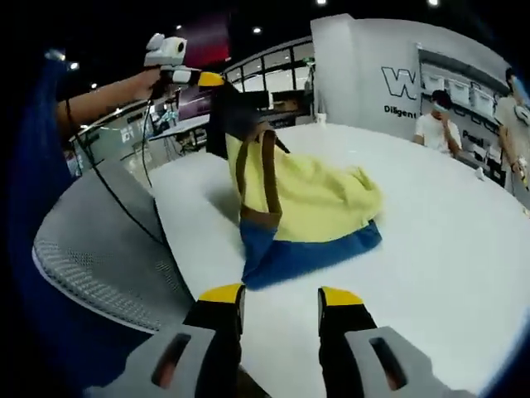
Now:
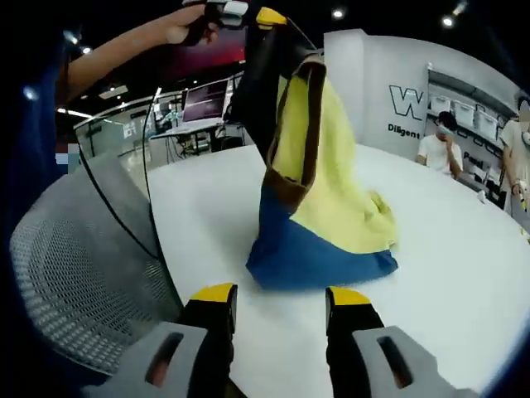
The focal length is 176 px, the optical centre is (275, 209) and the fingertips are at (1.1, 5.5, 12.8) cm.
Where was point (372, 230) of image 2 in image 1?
[350, 212]
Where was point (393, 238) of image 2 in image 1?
[375, 211]
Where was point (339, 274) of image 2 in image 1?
[324, 259]
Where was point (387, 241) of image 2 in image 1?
[365, 218]
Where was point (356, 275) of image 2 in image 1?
[341, 255]
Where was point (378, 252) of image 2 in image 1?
[358, 230]
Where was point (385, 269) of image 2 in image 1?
[368, 244]
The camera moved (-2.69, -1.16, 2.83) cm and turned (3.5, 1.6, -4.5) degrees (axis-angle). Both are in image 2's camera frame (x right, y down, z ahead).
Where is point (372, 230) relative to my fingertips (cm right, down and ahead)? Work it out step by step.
Same point in image 1: (350, 212)
Lens distortion: too large to triangulate
Depth by eye ≈ 24.3 cm
Right of the camera ≈ 15.0 cm
Down from the camera ≈ 3.3 cm
From the fingertips = (right, down, depth) - fingertips = (15.0, 3.3, 24.3) - (1.1, 5.5, 12.8) = (13.9, -2.2, 11.5) cm
Between the fingers? no
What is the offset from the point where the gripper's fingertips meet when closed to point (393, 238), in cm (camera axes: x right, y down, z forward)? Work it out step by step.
Same point in image 1: (375, 211)
Lens distortion: too large to triangulate
Depth by eye ≈ 23.3 cm
Right of the camera ≈ 18.9 cm
Down from the camera ≈ 4.7 cm
From the fingertips = (right, down, depth) - fingertips = (18.9, 4.7, 23.3) - (1.1, 5.5, 12.8) = (17.8, -0.8, 10.5) cm
Between the fingers? no
